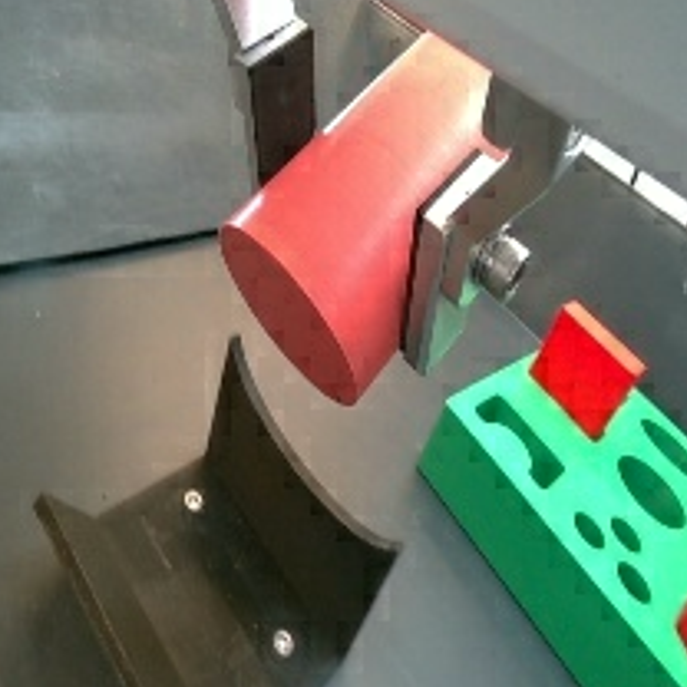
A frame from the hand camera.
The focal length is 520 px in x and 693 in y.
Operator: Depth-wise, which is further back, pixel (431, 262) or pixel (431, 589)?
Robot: pixel (431, 589)
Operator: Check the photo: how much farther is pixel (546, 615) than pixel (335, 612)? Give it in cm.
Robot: ~6.5 cm
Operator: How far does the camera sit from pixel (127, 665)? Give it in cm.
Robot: ~19.1 cm
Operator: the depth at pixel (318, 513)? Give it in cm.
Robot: ~25.1 cm
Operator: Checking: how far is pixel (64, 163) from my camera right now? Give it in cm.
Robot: ~37.5 cm
